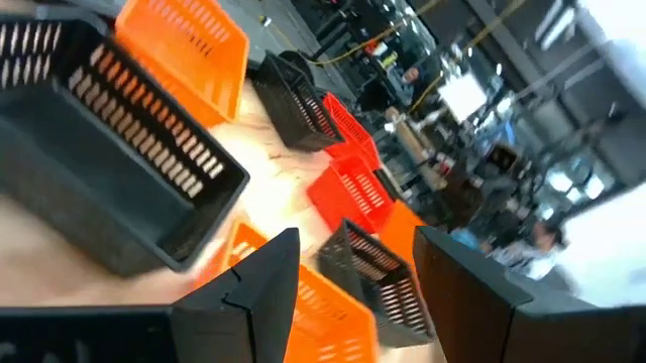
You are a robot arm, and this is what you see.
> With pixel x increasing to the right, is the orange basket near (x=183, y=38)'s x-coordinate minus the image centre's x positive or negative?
Negative
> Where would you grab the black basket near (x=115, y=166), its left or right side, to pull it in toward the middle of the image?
Right
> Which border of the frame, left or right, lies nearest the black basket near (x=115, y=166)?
Left
